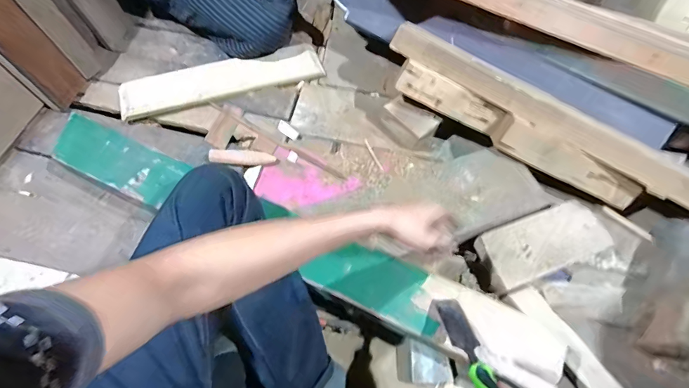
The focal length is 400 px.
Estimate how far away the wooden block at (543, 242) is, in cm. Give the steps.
Endpoints: (488, 268), (602, 222)
Physical size ≈ 23.7 cm
Size in pixels = √((602 - 488)² + (268 - 222)²) = 123 px
Distance = focal length × physical size / size in pixels = 400 × 23.7 / 123 = 77.1 cm
